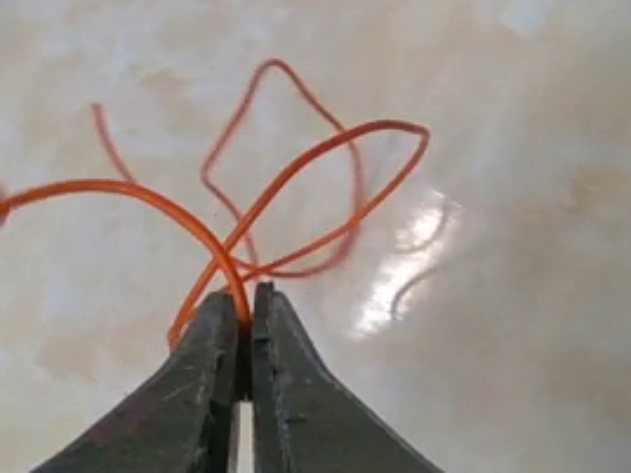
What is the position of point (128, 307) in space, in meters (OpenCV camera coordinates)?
(-0.062, 0.023, 0.304)

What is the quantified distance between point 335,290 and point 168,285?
62 mm

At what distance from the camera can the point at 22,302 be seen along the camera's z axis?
33.2cm

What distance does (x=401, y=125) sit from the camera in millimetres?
264

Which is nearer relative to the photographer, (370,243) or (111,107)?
(370,243)

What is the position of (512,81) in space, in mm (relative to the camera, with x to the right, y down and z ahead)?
(53, -42, 249)

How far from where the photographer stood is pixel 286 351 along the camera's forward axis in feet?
0.376

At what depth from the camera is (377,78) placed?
0.892ft

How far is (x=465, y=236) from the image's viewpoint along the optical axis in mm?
247

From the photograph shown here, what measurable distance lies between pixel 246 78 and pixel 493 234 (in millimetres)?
102

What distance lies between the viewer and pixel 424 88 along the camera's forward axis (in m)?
0.263

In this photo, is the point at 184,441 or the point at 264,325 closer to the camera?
the point at 184,441

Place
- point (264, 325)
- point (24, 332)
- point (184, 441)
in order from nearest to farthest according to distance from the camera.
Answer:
point (184, 441), point (264, 325), point (24, 332)

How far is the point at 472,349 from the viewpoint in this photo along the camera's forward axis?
239mm

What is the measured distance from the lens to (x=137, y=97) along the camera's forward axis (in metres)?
0.323

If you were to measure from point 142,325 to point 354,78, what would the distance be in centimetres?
10.4

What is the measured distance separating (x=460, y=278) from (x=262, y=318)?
12.5 centimetres

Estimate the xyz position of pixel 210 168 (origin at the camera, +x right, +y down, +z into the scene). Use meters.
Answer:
(-0.034, -0.022, 0.298)

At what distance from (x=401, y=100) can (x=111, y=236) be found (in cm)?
11.4

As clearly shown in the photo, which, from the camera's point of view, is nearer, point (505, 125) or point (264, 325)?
point (264, 325)

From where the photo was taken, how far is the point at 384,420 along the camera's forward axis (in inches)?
9.75

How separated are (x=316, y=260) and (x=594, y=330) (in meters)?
0.082

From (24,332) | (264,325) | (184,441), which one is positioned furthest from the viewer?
(24,332)
